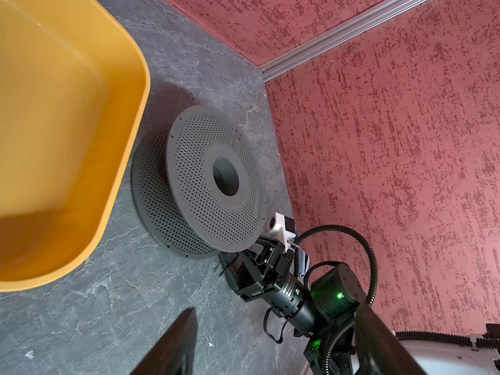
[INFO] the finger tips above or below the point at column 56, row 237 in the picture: below
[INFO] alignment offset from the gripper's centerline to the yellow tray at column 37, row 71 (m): left: 0.228, up: 0.066
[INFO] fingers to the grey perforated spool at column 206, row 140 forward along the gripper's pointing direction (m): 0.275
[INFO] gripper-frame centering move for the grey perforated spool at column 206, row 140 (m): left: 0.094, down: 0.025
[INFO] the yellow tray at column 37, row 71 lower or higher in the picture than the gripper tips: higher
